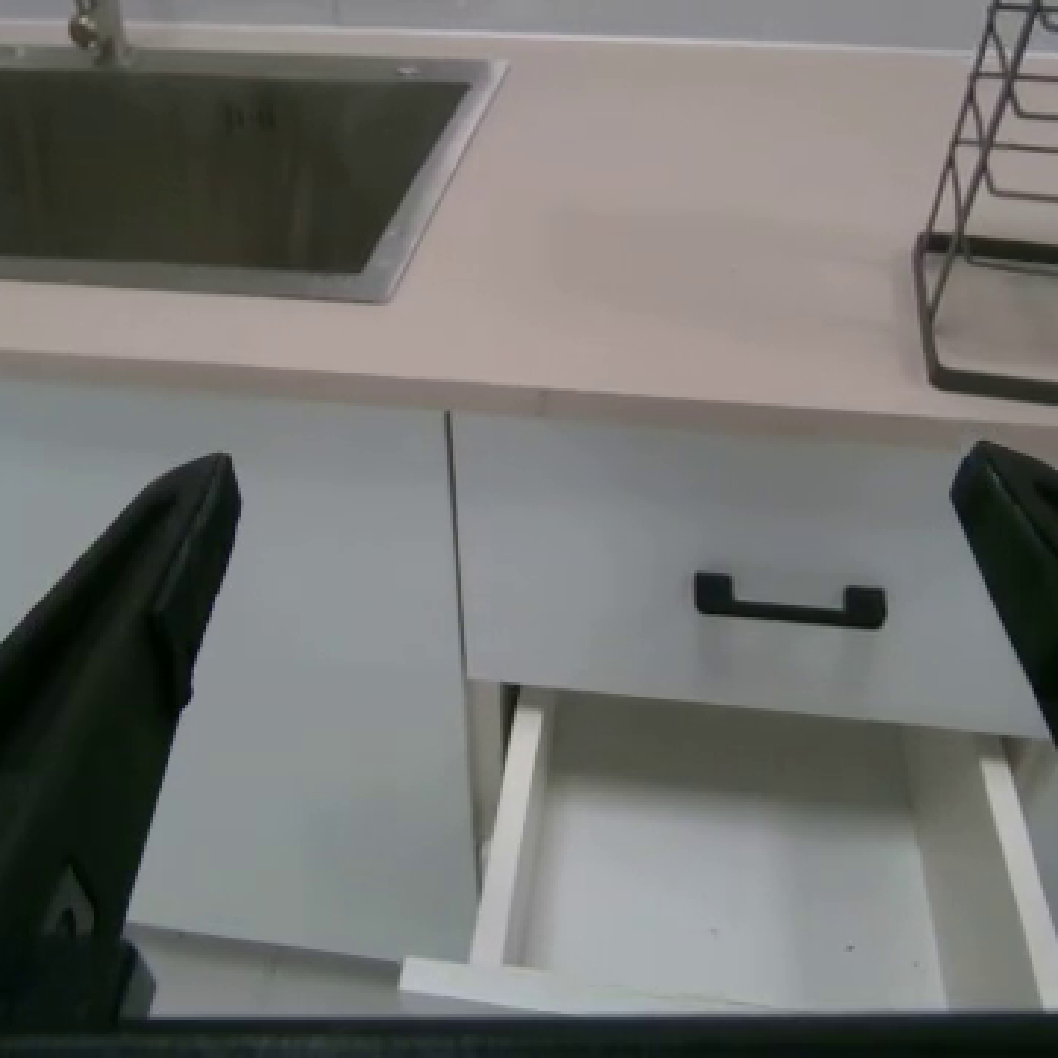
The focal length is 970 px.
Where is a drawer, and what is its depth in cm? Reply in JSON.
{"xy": [756, 862], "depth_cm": 69.3}
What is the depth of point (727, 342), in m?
0.465
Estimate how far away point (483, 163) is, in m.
0.640
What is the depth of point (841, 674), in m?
0.558
